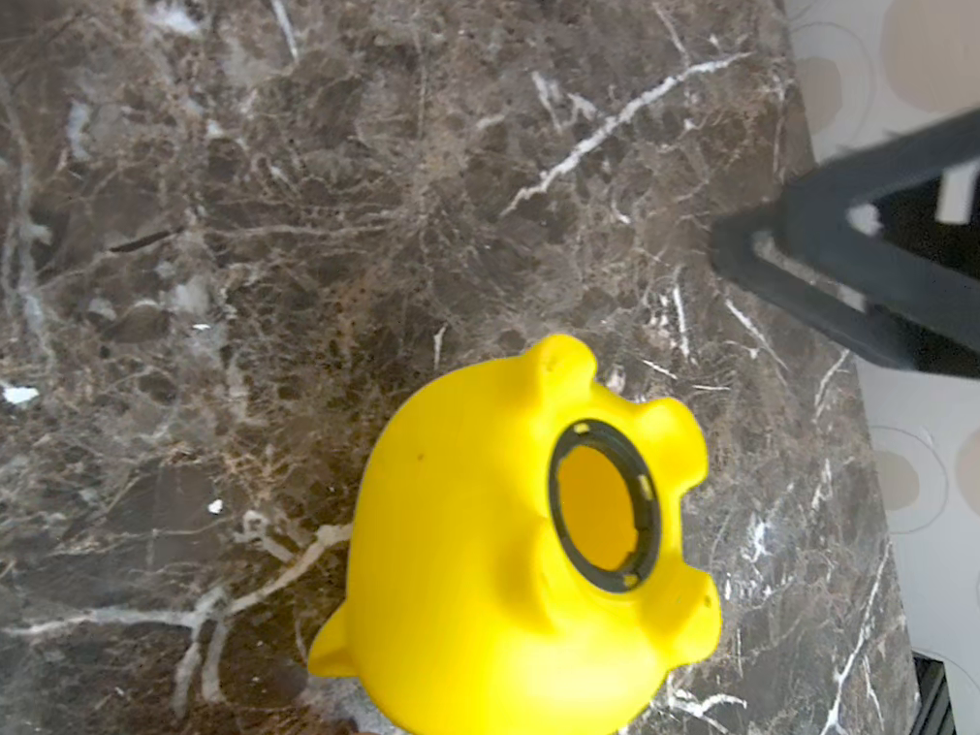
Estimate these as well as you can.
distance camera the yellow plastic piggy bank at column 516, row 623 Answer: 15.7 centimeters
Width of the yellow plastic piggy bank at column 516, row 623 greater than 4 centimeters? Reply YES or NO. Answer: YES
